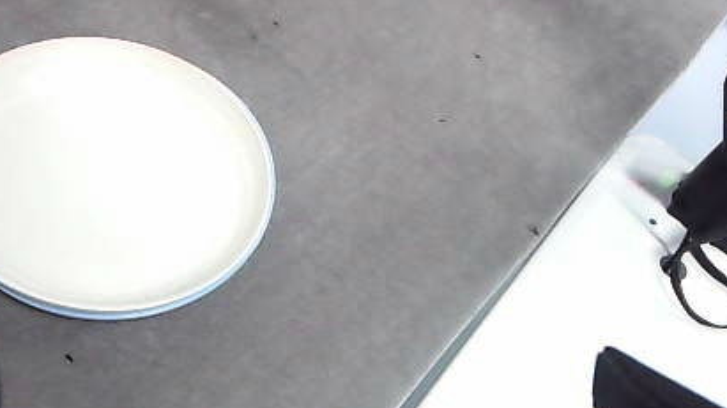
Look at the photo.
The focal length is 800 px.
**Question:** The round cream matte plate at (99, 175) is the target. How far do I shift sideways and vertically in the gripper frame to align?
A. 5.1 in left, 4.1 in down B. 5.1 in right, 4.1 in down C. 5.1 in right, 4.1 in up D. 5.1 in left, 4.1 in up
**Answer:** A

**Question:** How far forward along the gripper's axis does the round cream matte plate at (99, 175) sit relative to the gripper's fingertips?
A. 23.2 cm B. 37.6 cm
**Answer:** B

